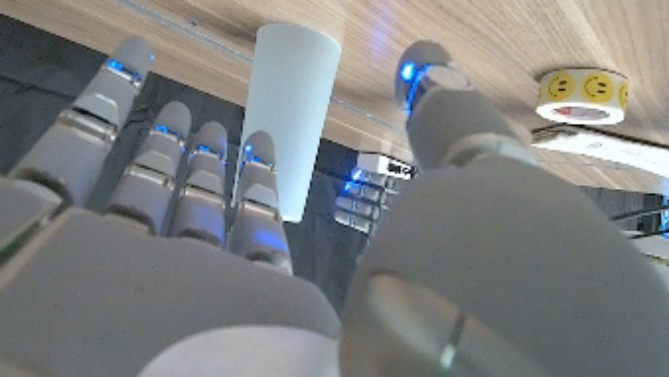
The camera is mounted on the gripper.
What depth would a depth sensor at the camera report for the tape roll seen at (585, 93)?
Estimated at 38.6 cm.

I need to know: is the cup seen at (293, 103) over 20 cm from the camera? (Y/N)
Y.

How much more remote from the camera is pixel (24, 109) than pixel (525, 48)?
Pixel (24, 109) is 27.4 cm farther back.

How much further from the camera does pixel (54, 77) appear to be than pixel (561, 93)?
Just about 26.4 cm.

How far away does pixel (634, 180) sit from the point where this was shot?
79.0 cm.

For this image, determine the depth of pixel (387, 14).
34.7 cm.

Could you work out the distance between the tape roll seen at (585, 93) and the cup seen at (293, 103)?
That's roughly 24.5 cm.

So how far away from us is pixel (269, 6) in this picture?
36.8 cm or so.

